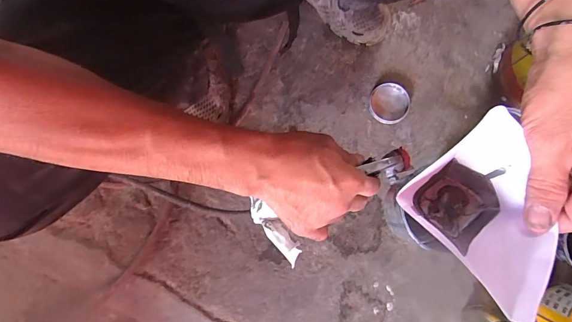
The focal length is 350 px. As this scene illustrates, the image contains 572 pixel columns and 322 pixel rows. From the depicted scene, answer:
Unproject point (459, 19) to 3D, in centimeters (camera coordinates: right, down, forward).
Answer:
(35.8, -29.1, 67.0)

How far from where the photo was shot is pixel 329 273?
638 mm

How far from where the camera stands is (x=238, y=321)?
0.644 meters

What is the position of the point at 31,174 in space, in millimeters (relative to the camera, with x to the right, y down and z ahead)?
(-204, 10, 315)

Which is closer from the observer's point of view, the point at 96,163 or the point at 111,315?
the point at 96,163

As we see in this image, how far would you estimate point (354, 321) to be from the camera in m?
0.622

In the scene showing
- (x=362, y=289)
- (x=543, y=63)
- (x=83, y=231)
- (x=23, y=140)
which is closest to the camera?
(x=543, y=63)

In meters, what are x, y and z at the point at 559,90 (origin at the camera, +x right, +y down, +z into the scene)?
(0.176, -0.045, 0.204)

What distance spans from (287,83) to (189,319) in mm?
466

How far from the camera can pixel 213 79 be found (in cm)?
64.8

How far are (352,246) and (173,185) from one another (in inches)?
13.47

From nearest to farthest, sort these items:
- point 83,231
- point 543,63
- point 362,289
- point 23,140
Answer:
point 543,63, point 23,140, point 362,289, point 83,231

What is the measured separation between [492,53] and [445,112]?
0.538 ft

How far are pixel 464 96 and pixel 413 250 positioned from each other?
1.032 ft

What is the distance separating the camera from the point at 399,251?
2.070 ft

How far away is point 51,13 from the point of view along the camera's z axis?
0.355 metres

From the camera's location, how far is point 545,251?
0.759 feet

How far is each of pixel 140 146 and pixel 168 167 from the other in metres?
0.028

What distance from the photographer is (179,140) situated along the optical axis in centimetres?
29.2

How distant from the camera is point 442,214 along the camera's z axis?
279 mm

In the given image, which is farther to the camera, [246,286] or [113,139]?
[246,286]

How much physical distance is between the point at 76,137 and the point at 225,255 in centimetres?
43.3
